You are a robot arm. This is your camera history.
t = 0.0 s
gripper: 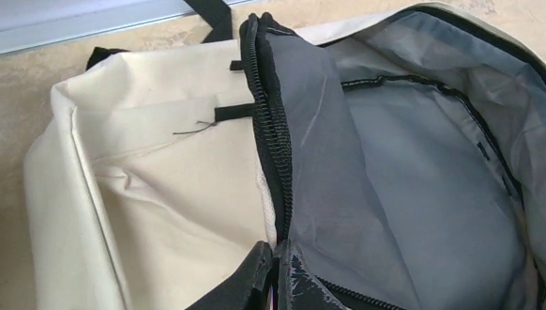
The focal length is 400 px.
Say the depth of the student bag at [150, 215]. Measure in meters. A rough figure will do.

0.31 metres from the camera.

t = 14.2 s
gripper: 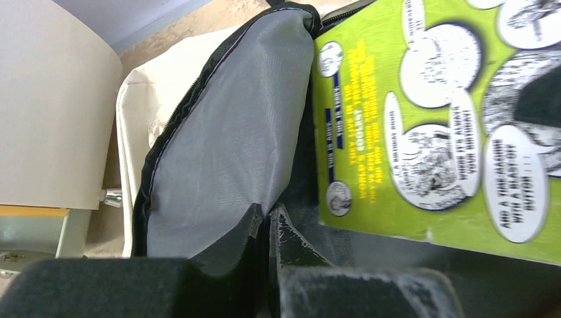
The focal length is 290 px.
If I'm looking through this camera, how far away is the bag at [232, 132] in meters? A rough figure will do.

Looks like 0.18 metres.

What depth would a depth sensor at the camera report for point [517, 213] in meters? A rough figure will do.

Close to 0.11 metres.

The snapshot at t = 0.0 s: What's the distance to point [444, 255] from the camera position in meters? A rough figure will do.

Approximately 0.33 metres.

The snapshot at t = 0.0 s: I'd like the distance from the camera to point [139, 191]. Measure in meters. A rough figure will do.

Roughly 0.31 metres from the viewpoint.

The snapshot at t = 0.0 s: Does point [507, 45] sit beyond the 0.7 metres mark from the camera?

No

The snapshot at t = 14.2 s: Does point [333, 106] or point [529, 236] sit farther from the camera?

Point [333, 106], by depth.

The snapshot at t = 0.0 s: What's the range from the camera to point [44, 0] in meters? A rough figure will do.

Close to 0.36 metres.

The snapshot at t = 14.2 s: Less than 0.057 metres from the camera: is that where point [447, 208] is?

No

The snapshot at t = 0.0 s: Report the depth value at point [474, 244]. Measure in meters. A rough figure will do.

Looks like 0.34 metres.

